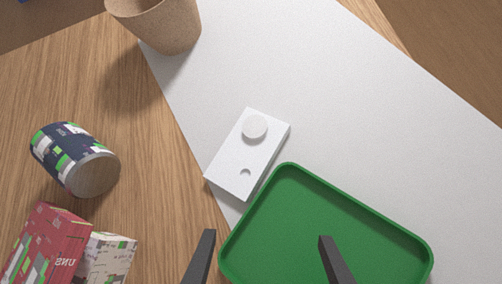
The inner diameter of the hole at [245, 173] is 1.4 cm.
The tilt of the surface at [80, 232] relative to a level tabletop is 64 degrees.
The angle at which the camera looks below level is 63 degrees.
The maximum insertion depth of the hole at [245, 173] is 0.4 cm.
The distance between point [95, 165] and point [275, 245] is 25.6 cm.
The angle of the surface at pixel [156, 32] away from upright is 9 degrees.
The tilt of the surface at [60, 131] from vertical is 54 degrees.
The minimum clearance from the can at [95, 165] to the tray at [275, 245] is 19.7 cm.
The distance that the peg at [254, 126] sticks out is 0.8 cm.
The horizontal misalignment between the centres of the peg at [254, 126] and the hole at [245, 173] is 6.4 cm.
